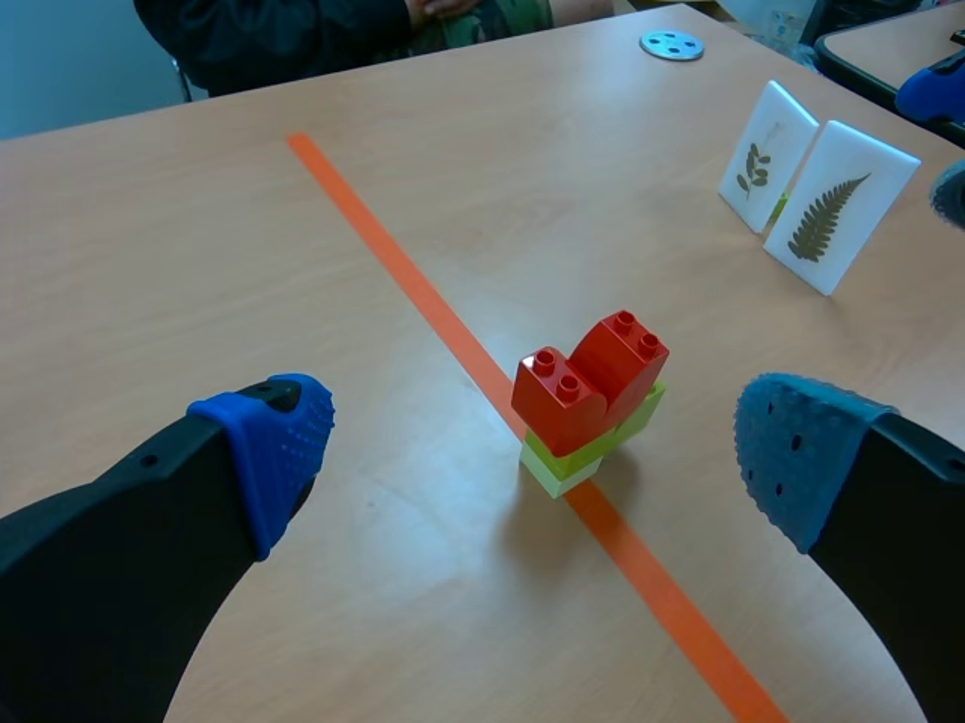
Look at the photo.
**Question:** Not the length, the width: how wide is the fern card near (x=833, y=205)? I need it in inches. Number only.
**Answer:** 2.4

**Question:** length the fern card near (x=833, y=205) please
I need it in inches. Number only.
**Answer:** 3.9

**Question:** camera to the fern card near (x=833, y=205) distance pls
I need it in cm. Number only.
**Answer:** 41.0

